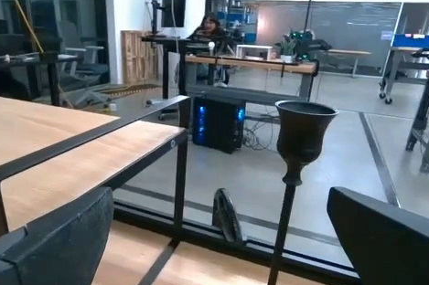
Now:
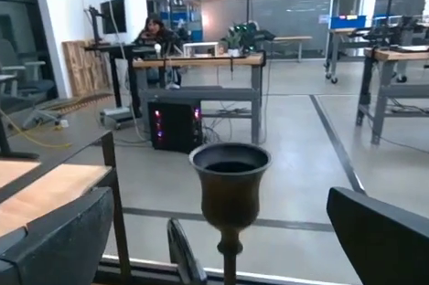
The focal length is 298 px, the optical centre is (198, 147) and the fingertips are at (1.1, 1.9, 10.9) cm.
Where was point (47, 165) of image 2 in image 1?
[125, 120]
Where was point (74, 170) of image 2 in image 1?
[151, 126]
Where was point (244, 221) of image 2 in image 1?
[308, 156]
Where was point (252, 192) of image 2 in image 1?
[321, 129]
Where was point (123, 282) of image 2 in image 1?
[174, 232]
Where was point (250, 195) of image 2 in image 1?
[318, 131]
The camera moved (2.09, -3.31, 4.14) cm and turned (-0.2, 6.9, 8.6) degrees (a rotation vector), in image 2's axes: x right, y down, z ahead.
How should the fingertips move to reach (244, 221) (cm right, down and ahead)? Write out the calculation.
In image 1: (308, 156)
Lens distortion: small
Without the rotation = (308, 156) rotated by (0.2, -6.9, -8.6) degrees = (269, 141)
Parallax in y = 141 - 221 = -80 px
Pixels from centre = 141 - 147 = -6 px
Depth = (focal length · move down - pixels from centre · move ahead) / parallax = (298 · (-3.31) - (-6) · 4.14) / (-80) = (-986.38 - (-24.84)) / (-80) = -961.54 / (-80) = 12.0 cm
Right of the camera = (x - centre x) · depth / focal length = (244 - 198) · 12.0 / 298 = 1.9 cm
Down from the camera = (y - centre y) · depth / focal length = (221 - 147) · 12.0 / 298 = 3.0 cm
Offset = (right, down, depth) - fingertips = (1.9, 3.0, 12.0) - (1.1, 1.9, 10.9) = (0.8, 1.1, 1.1) cm
Between the fingers? maybe
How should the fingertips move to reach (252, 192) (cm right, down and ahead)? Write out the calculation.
In image 1: (321, 129)
Lens distortion: small
Without the rotation = (321, 129) rotated by (0.2, -6.9, -8.6) degrees = (277, 114)
Parallax in y = 114 - 192 = -78 px
Pixels from centre = 114 - 147 = -33 px
Depth = (focal length · move down - pixels from centre · move ahead) / parallax = (298 · (-3.31) - (-33) · 4.14) / (-78) = (-986.38 - (-136.62)) / (-78) = -849.76 / (-78) = 10.9 cm
Right of the camera = (x - centre x) · depth / focal length = (252 - 198) · 10.9 / 298 = 2.0 cm
Down from the camera = (y - centre y) · depth / focal length = (192 - 147) · 10.9 / 298 = 1.6 cm
Offset = (right, down, depth) - fingertips = (2.0, 1.6, 10.9) - (1.1, 1.9, 10.9) = (0.9, -0.3, 0.0) cm
Between the fingers? yes
